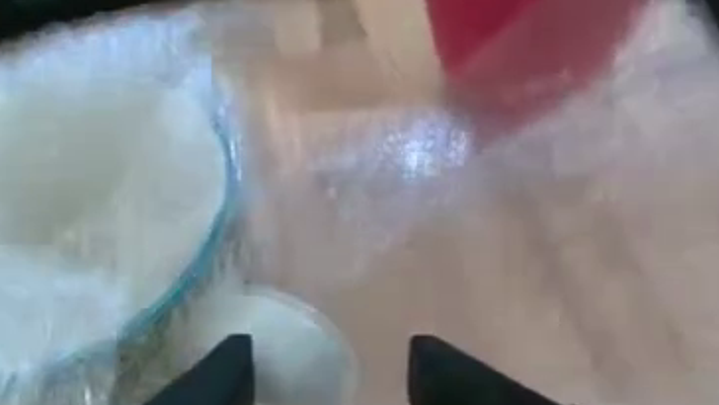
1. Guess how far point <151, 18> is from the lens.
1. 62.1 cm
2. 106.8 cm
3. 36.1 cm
3. 36.1 cm
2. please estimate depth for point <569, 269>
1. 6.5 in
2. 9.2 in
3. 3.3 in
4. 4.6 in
2. 9.2 in
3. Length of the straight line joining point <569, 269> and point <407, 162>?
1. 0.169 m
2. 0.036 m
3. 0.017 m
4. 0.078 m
4. 0.078 m
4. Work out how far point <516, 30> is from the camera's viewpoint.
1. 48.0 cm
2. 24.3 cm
2. 24.3 cm
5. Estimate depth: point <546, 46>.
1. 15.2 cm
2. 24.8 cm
2. 24.8 cm
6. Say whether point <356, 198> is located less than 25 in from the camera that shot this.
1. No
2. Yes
2. Yes
